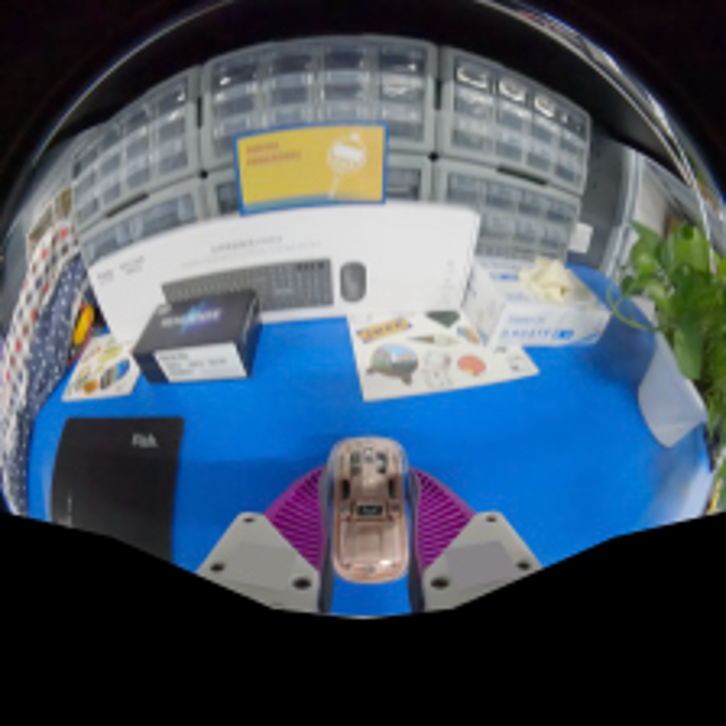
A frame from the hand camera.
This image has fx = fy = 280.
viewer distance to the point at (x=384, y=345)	0.323 m
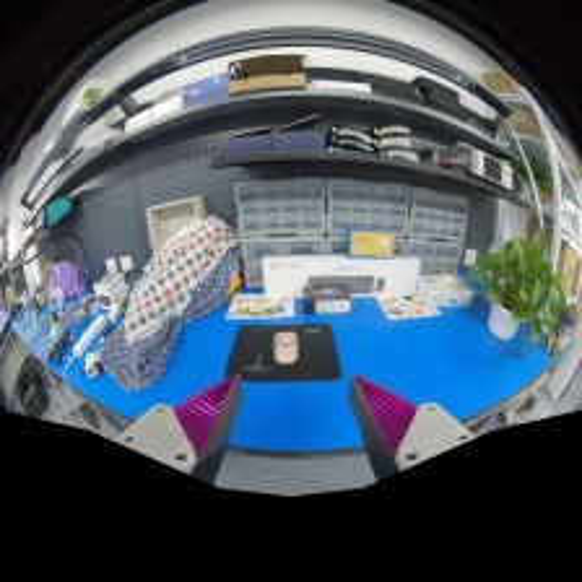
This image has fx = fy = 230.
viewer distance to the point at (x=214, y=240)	0.756 m
